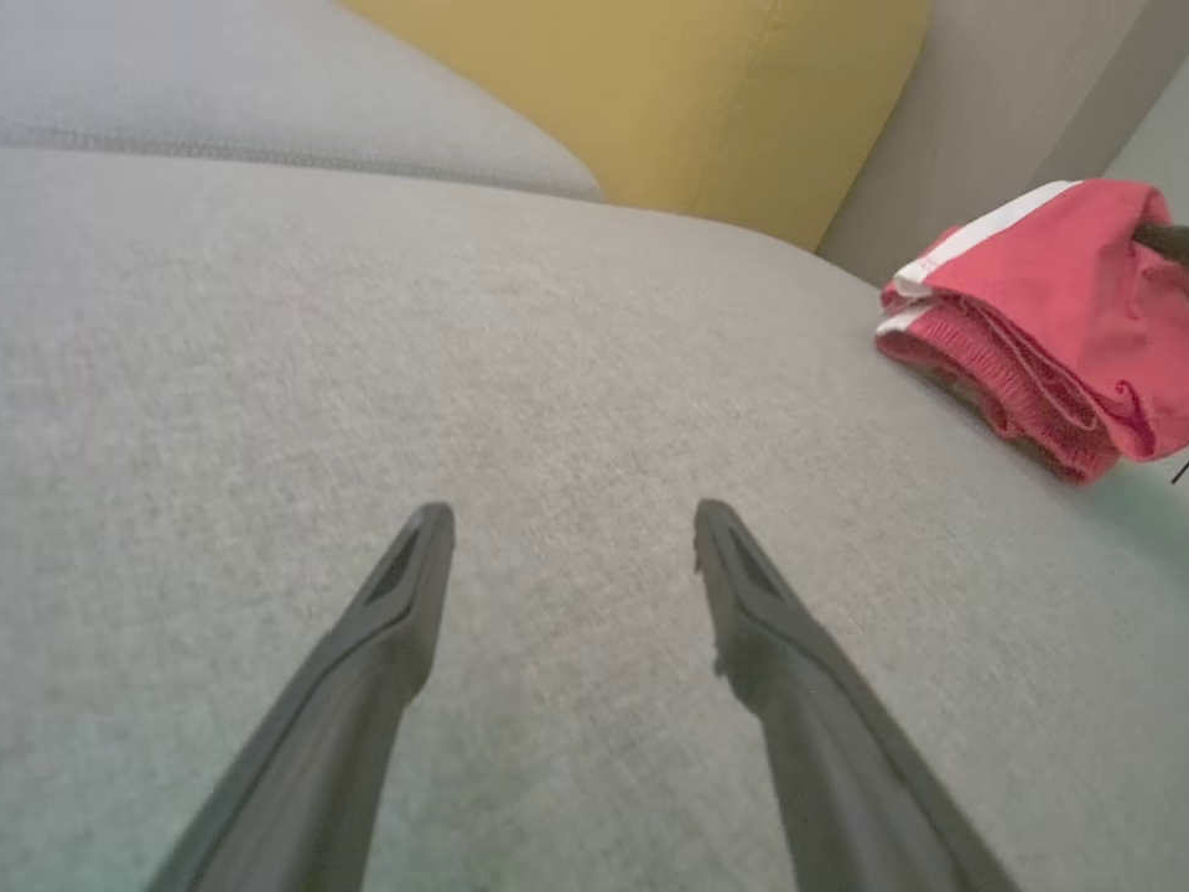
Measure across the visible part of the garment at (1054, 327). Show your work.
True size ≈ 15.1 cm
Endpoints: (984, 215), (1138, 461)
Apparent size = sqrt((1138 - 984)^2 + (461 - 215)^2) = 290 px
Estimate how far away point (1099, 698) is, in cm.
18.8
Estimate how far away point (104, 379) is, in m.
0.137
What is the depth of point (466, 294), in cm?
22.3
